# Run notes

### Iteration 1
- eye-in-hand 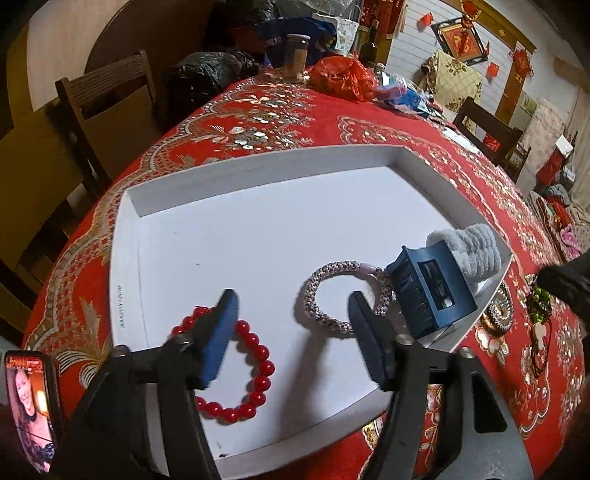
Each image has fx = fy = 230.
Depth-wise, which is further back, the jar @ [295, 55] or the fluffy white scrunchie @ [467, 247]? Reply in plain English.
The jar sits farther back.
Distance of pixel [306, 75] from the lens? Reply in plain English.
Maybe 61.4 cm.

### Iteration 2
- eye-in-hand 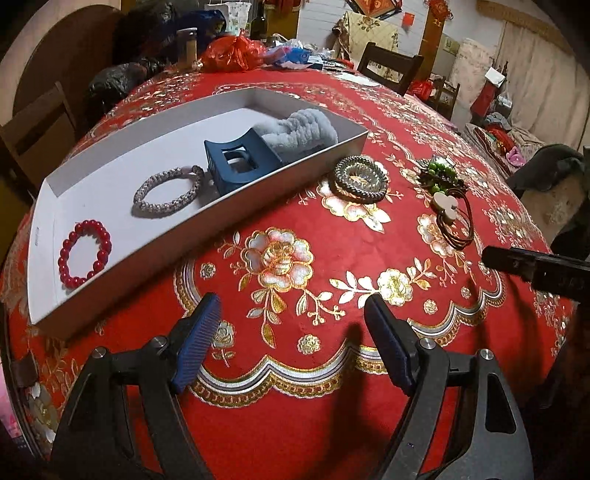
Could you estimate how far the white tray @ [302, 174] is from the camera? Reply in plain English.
Roughly 18.2 cm from the viewpoint.
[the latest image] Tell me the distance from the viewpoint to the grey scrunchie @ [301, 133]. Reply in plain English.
It's roughly 18.8 cm from the lens.
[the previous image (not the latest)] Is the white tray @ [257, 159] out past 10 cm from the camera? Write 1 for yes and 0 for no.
1

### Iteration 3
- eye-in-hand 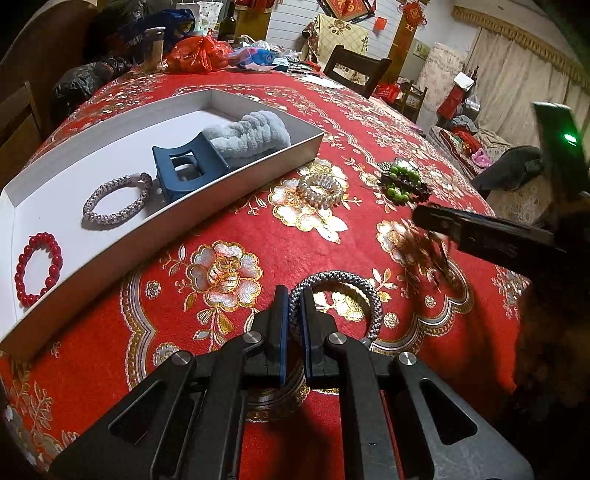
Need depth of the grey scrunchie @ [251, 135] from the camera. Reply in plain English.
17.7 cm, roughly.
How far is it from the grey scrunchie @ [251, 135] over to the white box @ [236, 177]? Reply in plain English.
~5.4 cm
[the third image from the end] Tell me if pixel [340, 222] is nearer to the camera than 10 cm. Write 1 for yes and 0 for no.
0

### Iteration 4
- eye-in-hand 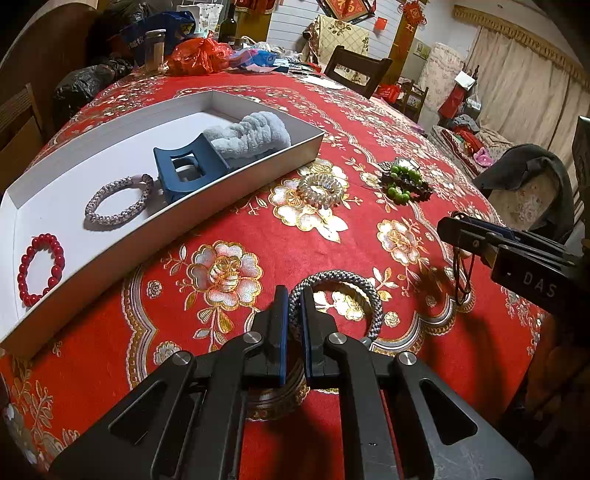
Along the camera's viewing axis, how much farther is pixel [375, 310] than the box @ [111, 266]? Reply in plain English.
Roughly 3.0 cm farther from the camera.
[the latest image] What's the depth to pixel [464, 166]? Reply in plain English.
190.0 cm, roughly.
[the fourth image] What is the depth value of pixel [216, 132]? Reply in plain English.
Its depth is about 17.9 cm.
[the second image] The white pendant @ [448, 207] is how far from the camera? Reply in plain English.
The white pendant @ [448, 207] sits about 19.3 cm away.
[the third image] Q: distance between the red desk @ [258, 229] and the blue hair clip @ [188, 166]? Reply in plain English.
They're about 9.3 cm apart.
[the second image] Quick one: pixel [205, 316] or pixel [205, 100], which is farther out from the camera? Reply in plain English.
Pixel [205, 100].
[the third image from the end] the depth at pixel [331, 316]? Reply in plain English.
12.7 cm.
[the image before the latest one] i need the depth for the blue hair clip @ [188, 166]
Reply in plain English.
Estimated at 18.2 cm.
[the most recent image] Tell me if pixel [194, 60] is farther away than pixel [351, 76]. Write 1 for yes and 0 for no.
0
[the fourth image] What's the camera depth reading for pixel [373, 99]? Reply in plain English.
Somewhere near 212.7 cm.
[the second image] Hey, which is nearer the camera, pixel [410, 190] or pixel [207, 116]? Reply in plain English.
Pixel [410, 190], by the look of it.
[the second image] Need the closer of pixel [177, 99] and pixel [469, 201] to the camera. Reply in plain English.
Closer: pixel [469, 201]
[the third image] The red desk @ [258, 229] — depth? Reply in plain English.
Its depth is about 16.2 cm.
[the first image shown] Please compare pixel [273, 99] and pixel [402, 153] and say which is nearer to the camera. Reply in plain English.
Pixel [402, 153] is nearer.
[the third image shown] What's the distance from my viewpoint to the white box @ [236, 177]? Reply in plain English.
Its depth is about 15.0 cm.
